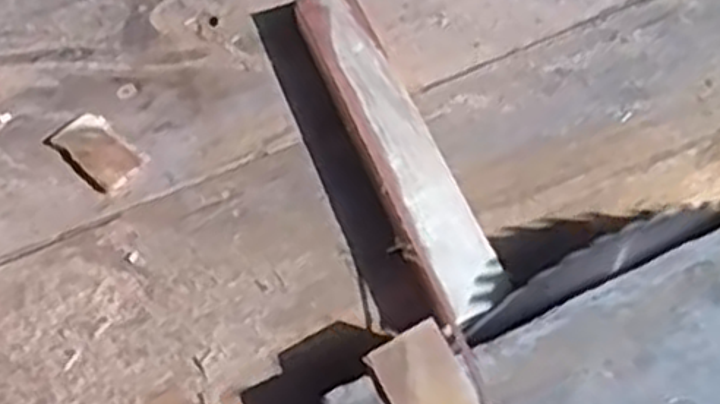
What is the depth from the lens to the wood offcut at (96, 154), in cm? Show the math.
Edges: (68, 122), (129, 182)
Actual size across the view ≈ 5.4 cm
Size in pixels = sqrt((129 - 68)^2 + (182 - 122)^2) = 86 px
Focal length ≈ 960 px
Distance from the camera = focal length * actual size / size in pixels = 960 * 5.4 / 86 = 60.3 cm
